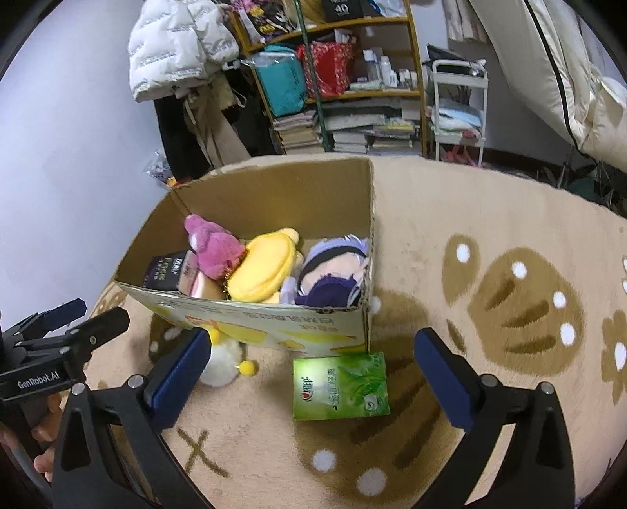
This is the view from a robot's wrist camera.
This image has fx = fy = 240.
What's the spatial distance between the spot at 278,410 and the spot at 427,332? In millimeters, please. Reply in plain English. Best guess: 163 mm.
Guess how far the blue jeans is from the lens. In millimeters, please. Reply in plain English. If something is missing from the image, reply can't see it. can't see it
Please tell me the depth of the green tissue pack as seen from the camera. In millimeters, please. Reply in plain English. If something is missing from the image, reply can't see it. That's 169 mm.
